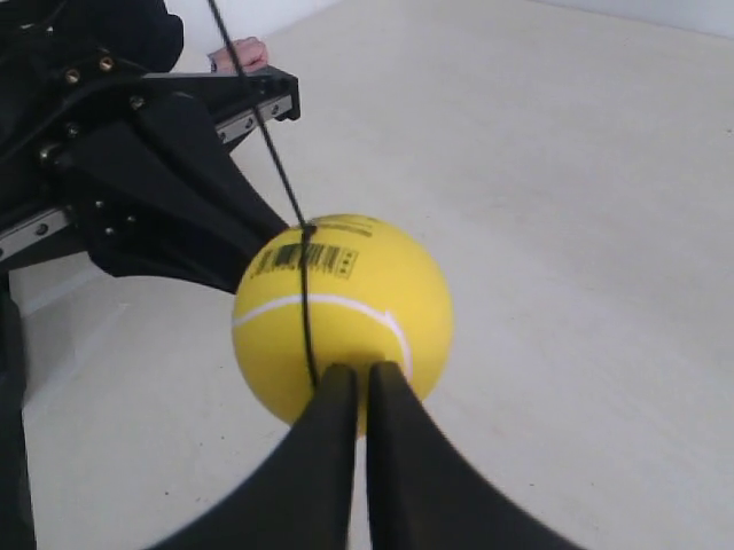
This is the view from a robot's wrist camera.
What offset, measured in the gripper's frame, separates the fingertips from the tennis ball at 379,291?
To land the fingertips on the tennis ball at 379,291, translate the gripper 0.1 inches to the right, 0.9 inches up and 0.2 inches forward.

